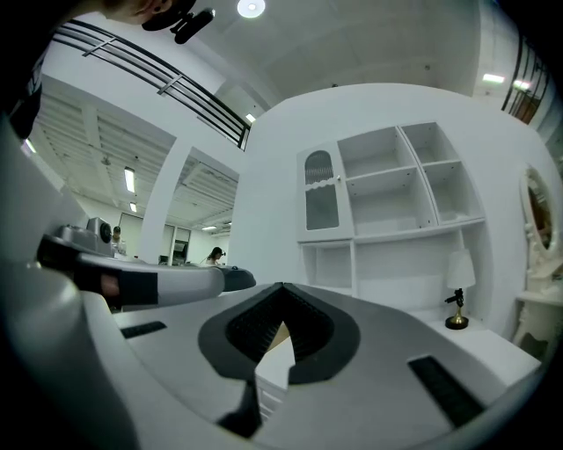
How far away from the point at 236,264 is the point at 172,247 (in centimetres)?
631.6

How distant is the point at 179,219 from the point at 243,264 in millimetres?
5202

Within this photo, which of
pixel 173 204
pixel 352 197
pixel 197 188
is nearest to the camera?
pixel 352 197

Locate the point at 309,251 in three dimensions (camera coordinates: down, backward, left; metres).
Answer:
(0.191, -0.801, -0.165)

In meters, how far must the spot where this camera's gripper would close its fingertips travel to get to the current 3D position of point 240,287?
0.841

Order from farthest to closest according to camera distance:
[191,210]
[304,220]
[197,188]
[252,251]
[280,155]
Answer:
1. [191,210]
2. [197,188]
3. [280,155]
4. [252,251]
5. [304,220]

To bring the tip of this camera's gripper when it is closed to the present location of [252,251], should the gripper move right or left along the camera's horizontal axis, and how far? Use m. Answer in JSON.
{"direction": "left", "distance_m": 0.291}

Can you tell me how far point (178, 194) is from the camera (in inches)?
110.51

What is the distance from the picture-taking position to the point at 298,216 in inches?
30.60

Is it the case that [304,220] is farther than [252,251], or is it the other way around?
[252,251]

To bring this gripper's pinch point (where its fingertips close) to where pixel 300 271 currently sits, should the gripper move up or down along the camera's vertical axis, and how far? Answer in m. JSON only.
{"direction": "down", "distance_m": 0.237}

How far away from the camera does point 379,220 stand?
0.721 m

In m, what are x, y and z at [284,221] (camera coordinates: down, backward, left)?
(0.009, -1.163, -0.019)

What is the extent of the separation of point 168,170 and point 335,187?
159.6 centimetres

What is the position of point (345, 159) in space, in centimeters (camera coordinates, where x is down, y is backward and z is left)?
(-46.4, -89.8, -47.3)

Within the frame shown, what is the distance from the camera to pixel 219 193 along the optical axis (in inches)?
115.43

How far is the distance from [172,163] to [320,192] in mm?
1538

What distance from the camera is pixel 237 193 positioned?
5.917ft

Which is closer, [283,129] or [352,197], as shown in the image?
[352,197]

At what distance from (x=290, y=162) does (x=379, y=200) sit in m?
0.923

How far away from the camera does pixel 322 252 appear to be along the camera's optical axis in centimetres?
87.7

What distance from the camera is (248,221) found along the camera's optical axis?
1470 mm

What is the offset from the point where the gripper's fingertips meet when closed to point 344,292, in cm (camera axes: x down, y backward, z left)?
(30.5, -47.9, -31.7)

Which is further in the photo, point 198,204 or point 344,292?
point 198,204

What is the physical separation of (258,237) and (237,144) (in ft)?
6.344

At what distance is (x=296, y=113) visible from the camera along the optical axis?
1.517 m

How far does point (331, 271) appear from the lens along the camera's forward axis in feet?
2.663
